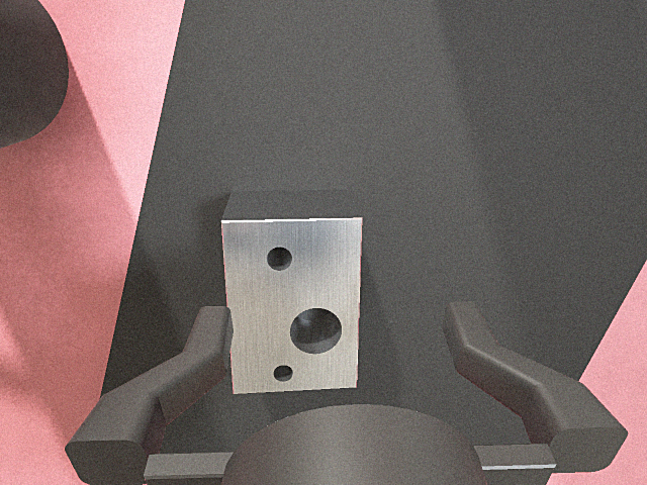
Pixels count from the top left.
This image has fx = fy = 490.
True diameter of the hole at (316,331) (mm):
21
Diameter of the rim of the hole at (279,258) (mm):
10
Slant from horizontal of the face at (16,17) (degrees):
89
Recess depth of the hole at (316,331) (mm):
29
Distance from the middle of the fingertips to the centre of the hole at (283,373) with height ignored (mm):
49
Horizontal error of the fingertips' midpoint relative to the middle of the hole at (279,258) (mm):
19
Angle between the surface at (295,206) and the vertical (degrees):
0
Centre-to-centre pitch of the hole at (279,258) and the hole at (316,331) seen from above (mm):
35
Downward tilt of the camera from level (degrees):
70
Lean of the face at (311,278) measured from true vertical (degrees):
90
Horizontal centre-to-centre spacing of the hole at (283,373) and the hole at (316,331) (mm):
24
